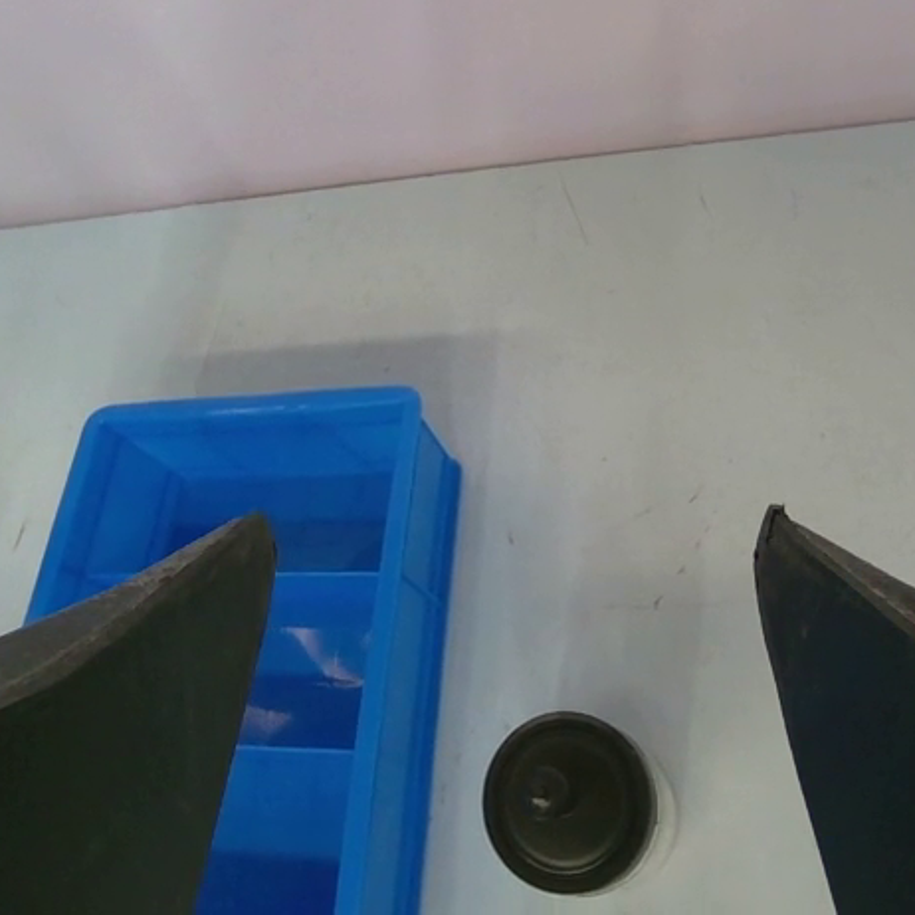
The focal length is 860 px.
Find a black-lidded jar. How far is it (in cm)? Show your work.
Pixel: (579, 807)
Endpoints: (498, 854), (644, 756)
Size in pixels = √((644 - 498)² + (854 - 756)²) = 176 px
Real size ≈ 6.3 cm
Distance = focal length × real size / size in pixels = 860 × 6.3 / 176 = 30.8 cm
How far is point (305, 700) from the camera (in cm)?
45.6
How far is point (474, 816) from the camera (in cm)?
41.4
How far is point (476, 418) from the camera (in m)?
0.511
